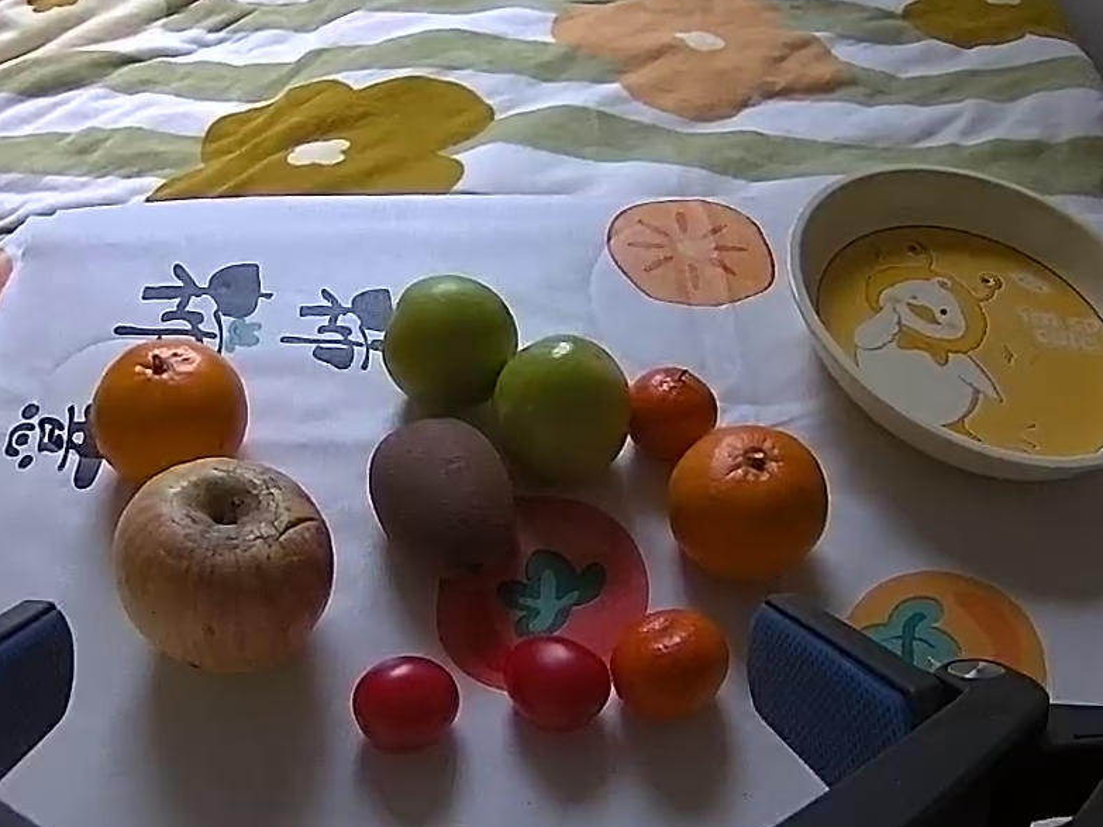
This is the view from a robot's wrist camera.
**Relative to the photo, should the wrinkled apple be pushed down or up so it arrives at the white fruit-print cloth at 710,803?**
Down

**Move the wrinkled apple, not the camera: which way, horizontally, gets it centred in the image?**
Right

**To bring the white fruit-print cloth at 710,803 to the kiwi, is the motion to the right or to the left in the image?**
Left

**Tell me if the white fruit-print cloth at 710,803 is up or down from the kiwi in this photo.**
Down

